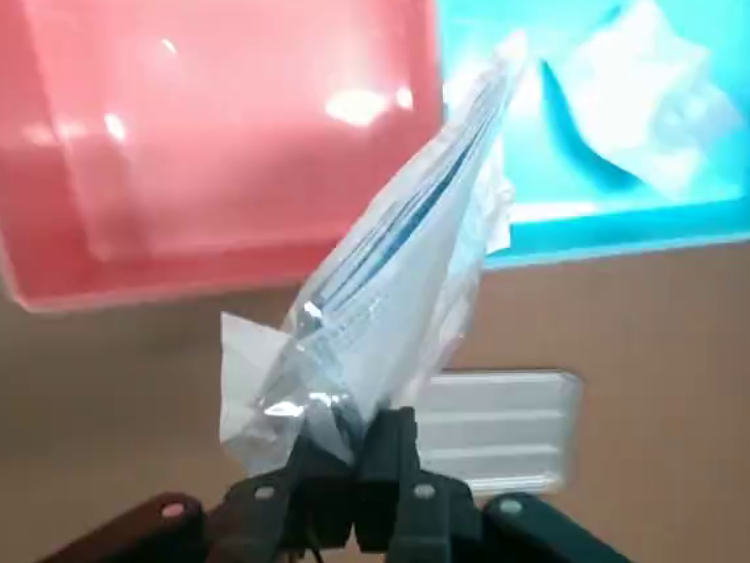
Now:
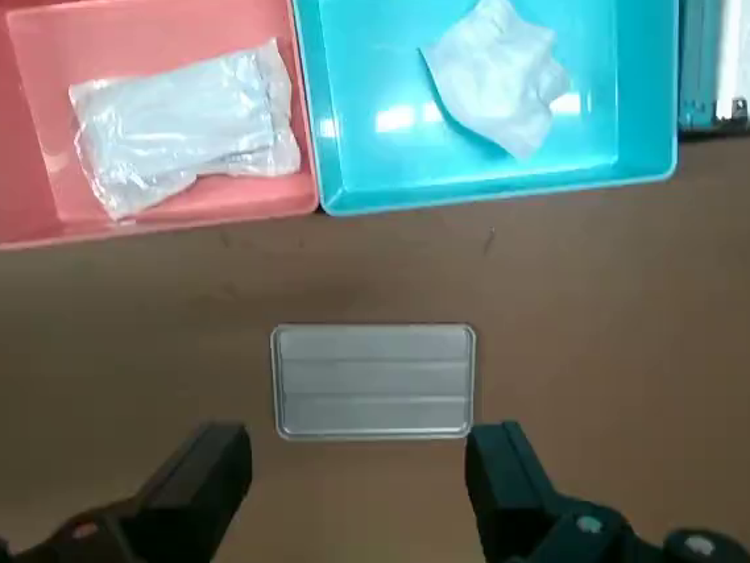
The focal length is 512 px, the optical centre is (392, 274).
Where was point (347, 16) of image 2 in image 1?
[464, 13]
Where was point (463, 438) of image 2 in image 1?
[546, 491]
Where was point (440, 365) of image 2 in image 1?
[531, 415]
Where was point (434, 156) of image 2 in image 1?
[548, 183]
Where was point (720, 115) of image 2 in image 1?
out of view
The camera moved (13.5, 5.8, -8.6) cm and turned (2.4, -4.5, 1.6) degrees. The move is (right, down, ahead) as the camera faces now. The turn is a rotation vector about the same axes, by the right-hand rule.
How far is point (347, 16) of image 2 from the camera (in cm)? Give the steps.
Match in image 1: (464, 13)
Lens distortion: small
With the camera's turn undone = (464, 13) rotated by (-2.4, 4.5, -1.6) degrees = (497, 34)
Parallax in x = 497 - 347 = 150 px
Pixels from centre = 497 - 392 = 105 px
Depth = (focal length * move right - pixels from centre * move ahead) / parallax = (512 * 13.5 - 105 * (-8.6)) / 150 = (6912 - (-903)) / 150 = 7815 / 150 = 52.1 cm
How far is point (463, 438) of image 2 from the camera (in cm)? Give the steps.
Match in image 1: (546, 491)
Lens distortion: small
With the camera's turn undone = (546, 491) rotated by (-2.4, 4.5, -1.6) degrees = (601, 518)
Parallax in x = 601 - 463 = 138 px
Pixels from centre = 601 - 392 = 209 px
Depth = (focal length * move right - pixels from centre * move ahead) / parallax = (512 * 13.5 - 209 * (-8.6)) / 138 = (6912 - (-1797.4)) / 138 = 8709.4 / 138 = 63.1 cm
